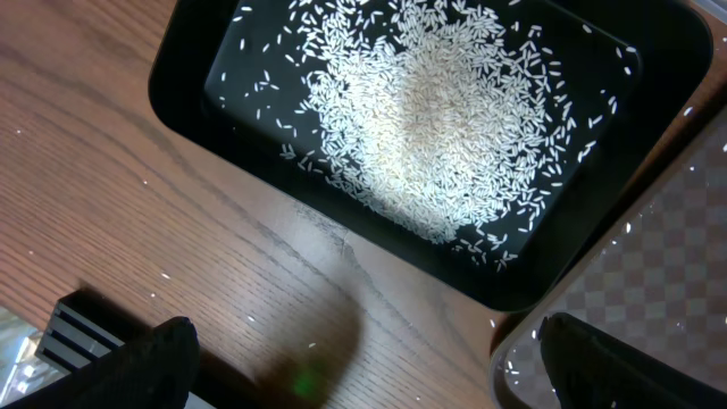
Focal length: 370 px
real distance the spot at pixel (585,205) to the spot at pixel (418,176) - 103 millimetres
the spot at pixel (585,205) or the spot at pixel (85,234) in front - the spot at pixel (585,205)
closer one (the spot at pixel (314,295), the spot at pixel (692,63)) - the spot at pixel (692,63)
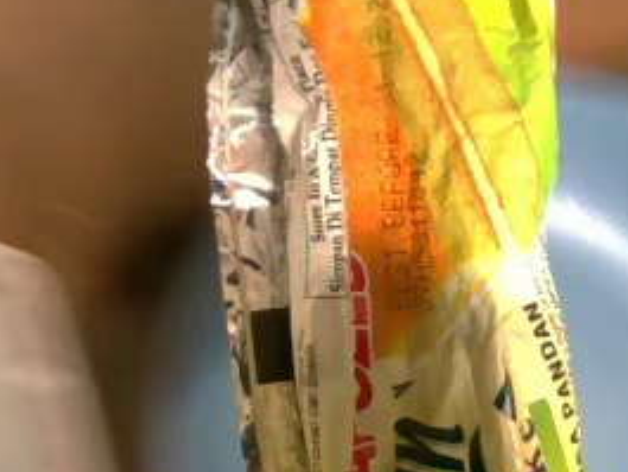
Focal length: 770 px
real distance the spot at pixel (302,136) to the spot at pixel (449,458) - 38 millimetres
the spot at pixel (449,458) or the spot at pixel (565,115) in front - the spot at pixel (449,458)
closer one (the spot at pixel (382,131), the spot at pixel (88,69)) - the spot at pixel (382,131)
